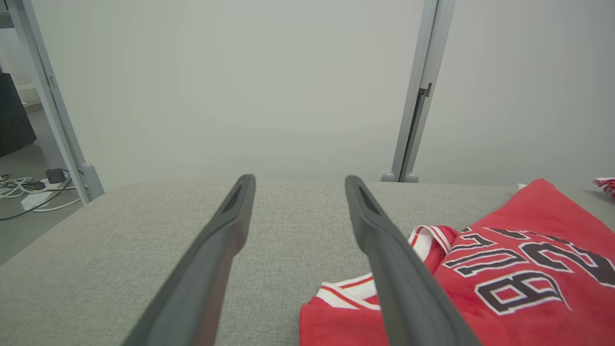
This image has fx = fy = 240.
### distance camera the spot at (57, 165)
1171 millimetres.

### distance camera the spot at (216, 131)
666 millimetres.

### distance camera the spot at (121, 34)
560 millimetres.

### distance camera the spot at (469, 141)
656 millimetres.

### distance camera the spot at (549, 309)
148 millimetres.

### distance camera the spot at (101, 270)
234 millimetres.

